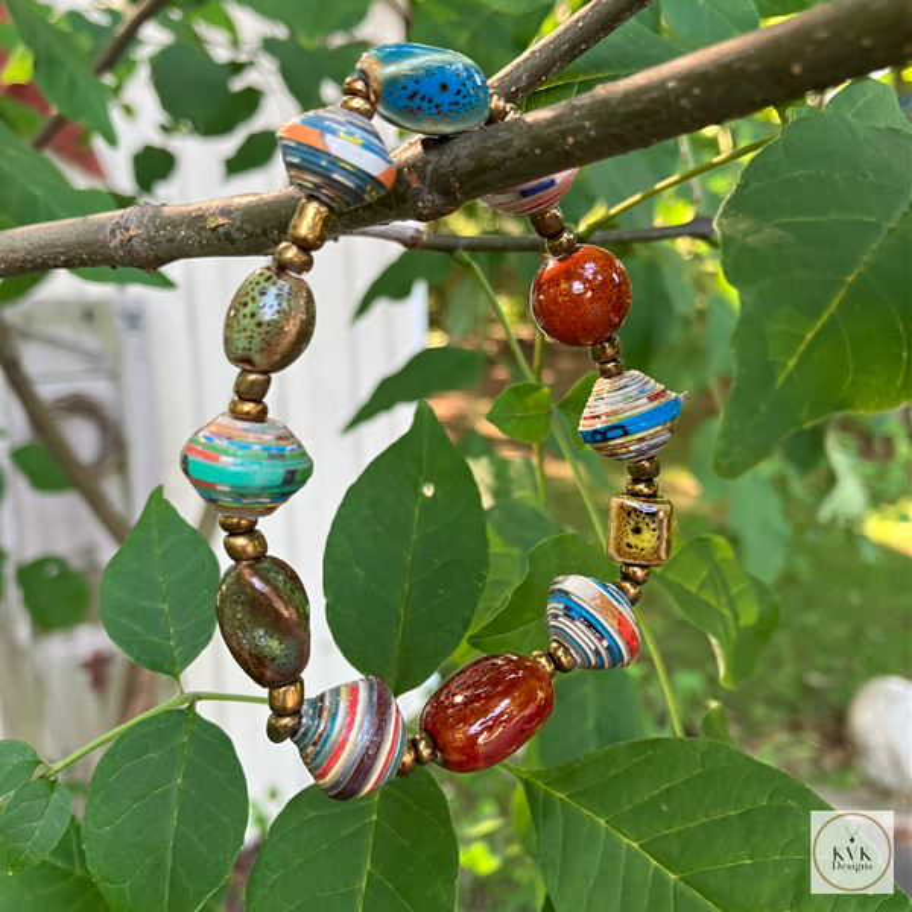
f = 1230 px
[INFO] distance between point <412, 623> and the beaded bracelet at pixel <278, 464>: 27 mm.
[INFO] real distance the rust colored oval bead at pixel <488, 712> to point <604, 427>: 35 mm.
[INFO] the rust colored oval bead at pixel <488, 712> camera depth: 136 mm.
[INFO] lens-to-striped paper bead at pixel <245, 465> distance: 128 mm.
